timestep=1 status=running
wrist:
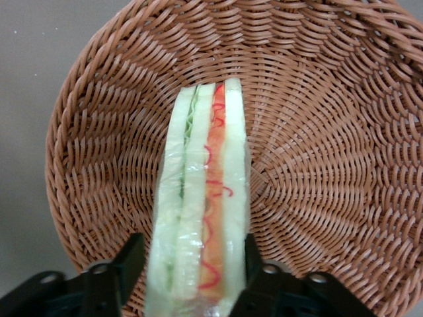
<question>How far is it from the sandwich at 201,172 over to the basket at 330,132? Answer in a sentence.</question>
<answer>The direct distance between the sandwich at 201,172 and the basket at 330,132 works out to 11.9 centimetres.</answer>
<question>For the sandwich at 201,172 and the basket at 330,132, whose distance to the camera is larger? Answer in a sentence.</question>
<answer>Measured from the camera, the farther of the sandwich at 201,172 and the basket at 330,132 is the basket.</answer>
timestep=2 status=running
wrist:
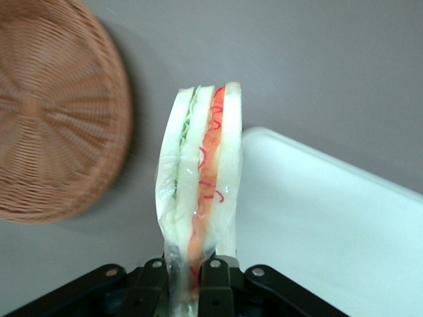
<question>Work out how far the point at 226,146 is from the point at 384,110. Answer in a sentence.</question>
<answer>The vector from the point at 226,146 to the point at 384,110 has a length of 25.3 centimetres.</answer>
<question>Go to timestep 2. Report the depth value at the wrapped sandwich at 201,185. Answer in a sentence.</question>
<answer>Along the camera's viewing axis, the wrapped sandwich at 201,185 is 14.3 centimetres out.</answer>
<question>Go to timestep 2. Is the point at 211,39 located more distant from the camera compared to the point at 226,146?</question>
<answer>yes</answer>
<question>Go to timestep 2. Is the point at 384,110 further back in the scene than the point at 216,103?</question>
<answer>yes</answer>
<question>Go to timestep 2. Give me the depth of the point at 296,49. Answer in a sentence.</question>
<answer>From the lens, the point at 296,49 is about 30.4 centimetres away.</answer>
